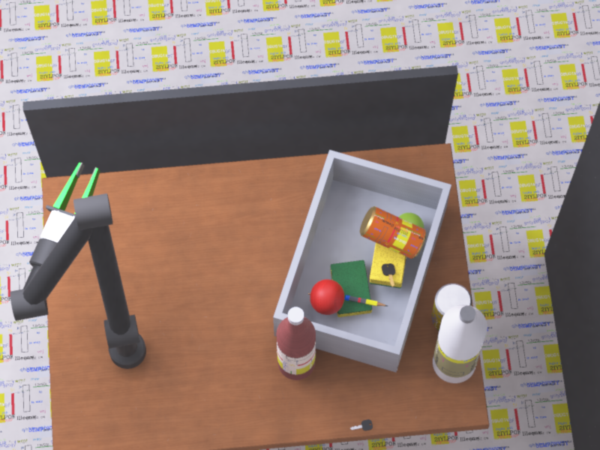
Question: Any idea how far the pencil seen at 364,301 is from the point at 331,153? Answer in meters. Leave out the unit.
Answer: 0.31

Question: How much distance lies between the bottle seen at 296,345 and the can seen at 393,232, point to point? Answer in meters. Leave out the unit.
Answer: 0.33

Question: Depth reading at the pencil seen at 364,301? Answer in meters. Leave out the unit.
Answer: 3.54

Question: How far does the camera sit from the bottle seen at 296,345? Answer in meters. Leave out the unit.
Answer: 3.33

